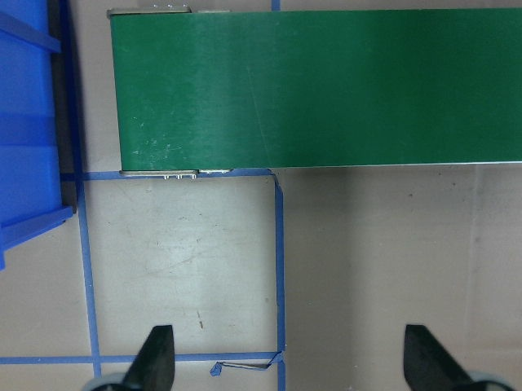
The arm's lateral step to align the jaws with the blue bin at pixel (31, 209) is twenty-six centimetres to the left.
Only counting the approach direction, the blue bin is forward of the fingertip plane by twenty-three centimetres.
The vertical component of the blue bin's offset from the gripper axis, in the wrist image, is two centimetres up.
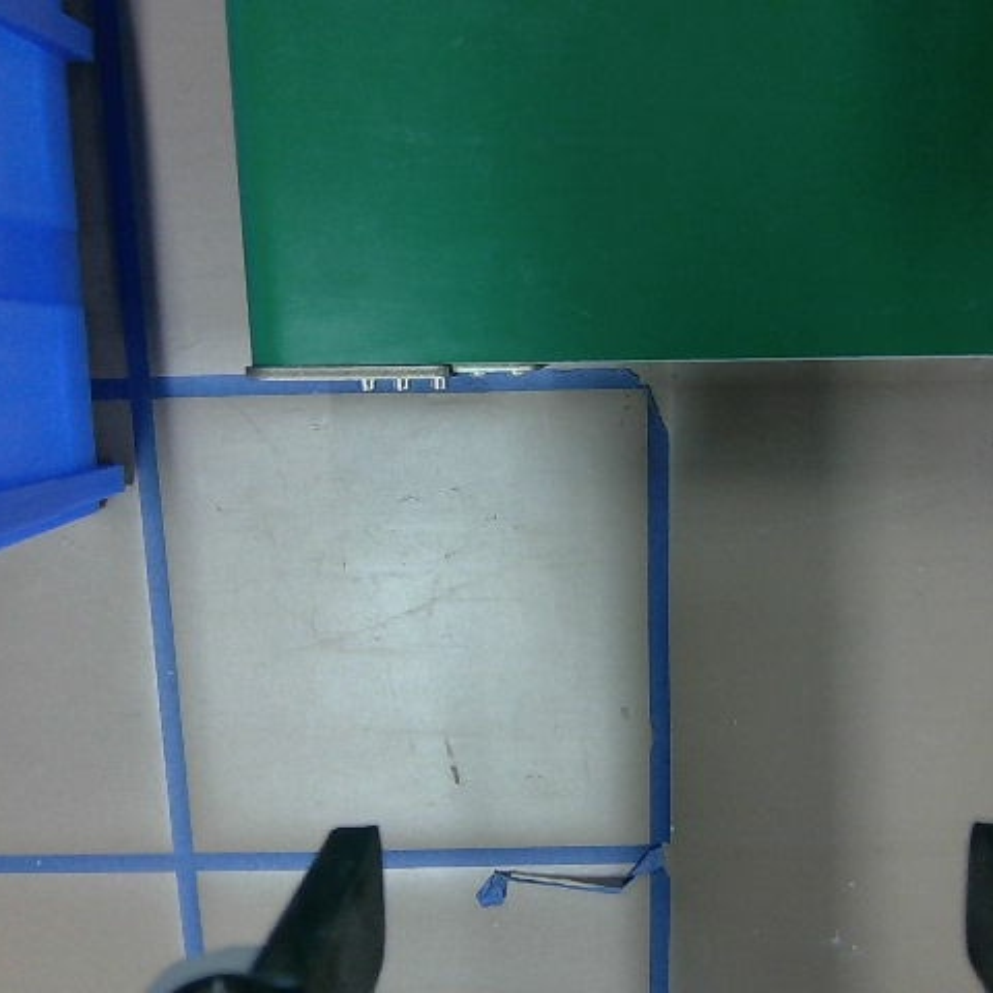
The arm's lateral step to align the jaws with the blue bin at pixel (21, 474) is twenty-five centimetres to the left.
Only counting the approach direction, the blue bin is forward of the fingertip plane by twenty-three centimetres.
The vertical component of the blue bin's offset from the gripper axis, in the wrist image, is four centimetres up.
